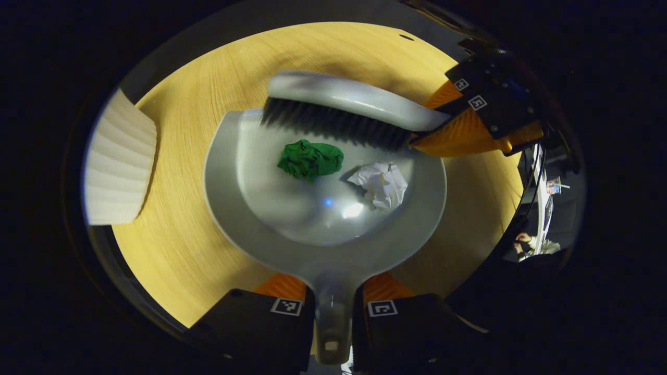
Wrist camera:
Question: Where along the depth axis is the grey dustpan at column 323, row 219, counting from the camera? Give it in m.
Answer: 0.147

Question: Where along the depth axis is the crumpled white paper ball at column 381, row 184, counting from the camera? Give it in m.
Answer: 0.143

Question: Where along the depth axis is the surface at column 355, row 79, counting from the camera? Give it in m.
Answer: 0.161

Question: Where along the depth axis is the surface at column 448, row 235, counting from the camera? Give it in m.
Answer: 0.165

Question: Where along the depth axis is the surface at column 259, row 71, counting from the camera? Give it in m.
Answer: 0.145

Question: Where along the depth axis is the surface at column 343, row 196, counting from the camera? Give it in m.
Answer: 0.151

